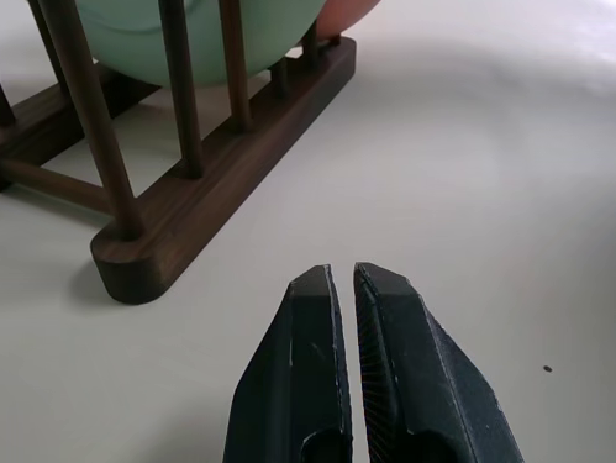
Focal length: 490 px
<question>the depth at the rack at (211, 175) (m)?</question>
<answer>0.195 m</answer>
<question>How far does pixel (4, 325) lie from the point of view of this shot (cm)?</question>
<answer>15.6 cm</answer>
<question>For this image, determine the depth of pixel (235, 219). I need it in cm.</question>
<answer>19.9 cm</answer>
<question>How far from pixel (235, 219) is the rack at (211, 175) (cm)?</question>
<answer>2.0 cm</answer>
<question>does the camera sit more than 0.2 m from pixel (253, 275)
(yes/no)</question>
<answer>no</answer>
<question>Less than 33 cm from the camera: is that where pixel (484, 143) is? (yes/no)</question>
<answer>yes</answer>
